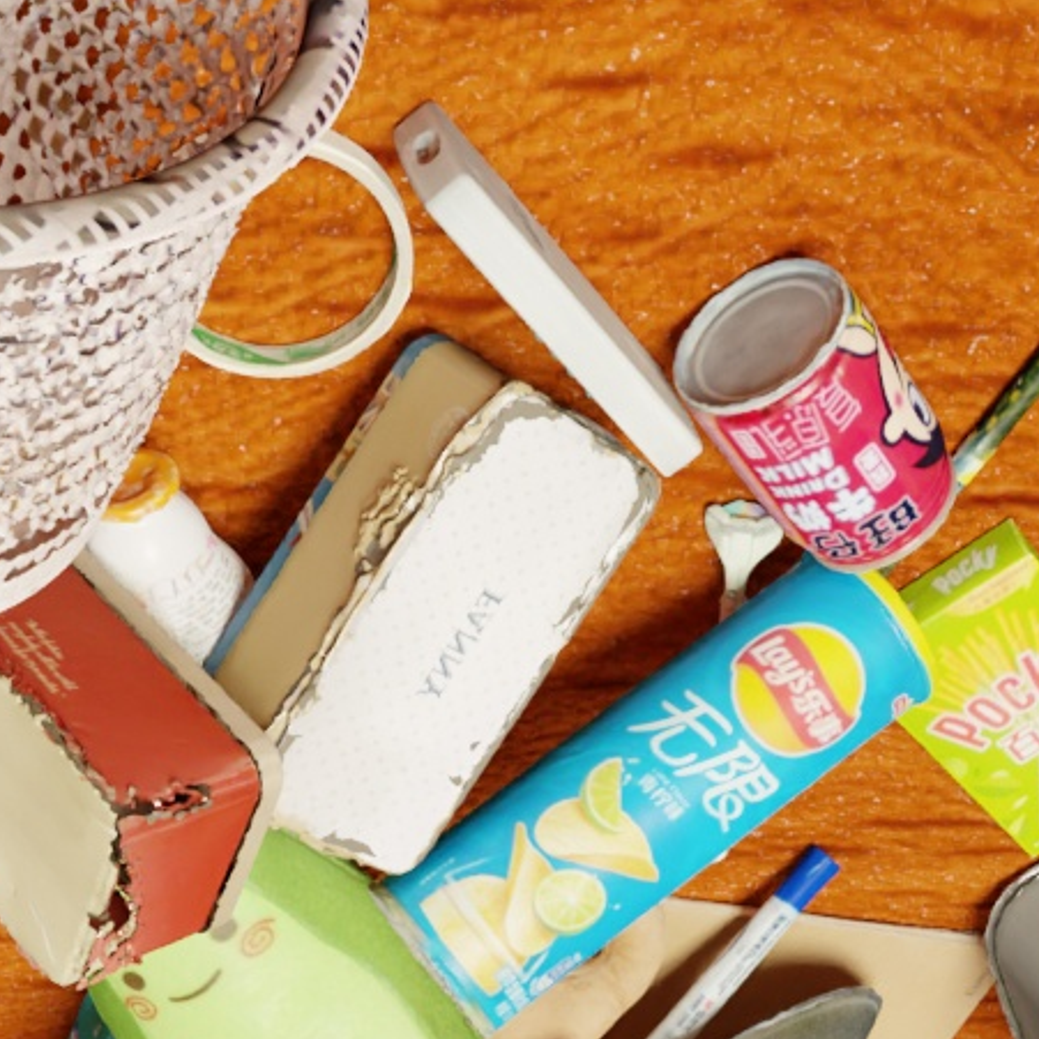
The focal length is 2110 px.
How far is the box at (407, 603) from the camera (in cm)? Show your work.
Endpoints: (547, 395), (275, 821)
True span ≈ 16.9 cm
Apparent span = √((547 − 275)² + (821 − 395)²) = 505 px
Depth = focal length × true span / apparent span = 2110 × 16.9 / 505 = 70.6 cm
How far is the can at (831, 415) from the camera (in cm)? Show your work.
Endpoints: (717, 291), (914, 549)
True span ≈ 11.0 cm
Apparent span = √((914 − 717)² + (549 − 291)²) = 325 px
Depth = focal length × true span / apparent span = 2110 × 11.0 / 325 = 71.4 cm
